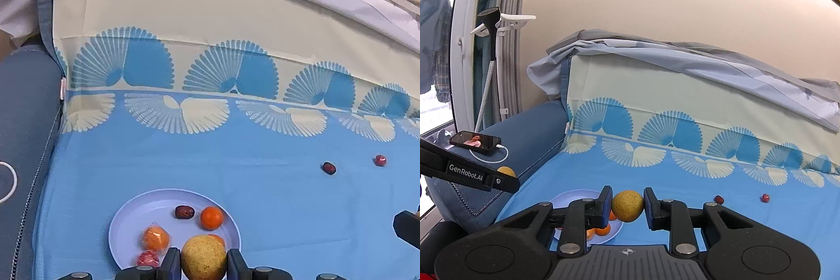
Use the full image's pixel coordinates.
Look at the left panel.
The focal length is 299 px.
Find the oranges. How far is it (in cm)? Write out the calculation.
Location: (211, 217)
Opposite edges: (202, 228), (220, 209)
Size in the image = √((220 − 202)² + (228 − 209)²) = 26 px
Physical size ≈ 4.3 cm
Distance from the camera = focal length × physical size ÷ size in the image = 299 × 4.3 ÷ 26 = 49.5 cm
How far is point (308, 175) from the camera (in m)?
0.644
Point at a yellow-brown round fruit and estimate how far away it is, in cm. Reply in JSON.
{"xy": [204, 259], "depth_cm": 13.5}
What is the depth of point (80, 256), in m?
0.416
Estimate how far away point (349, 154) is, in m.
0.733
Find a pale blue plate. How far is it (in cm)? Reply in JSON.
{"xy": [130, 219], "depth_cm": 47.5}
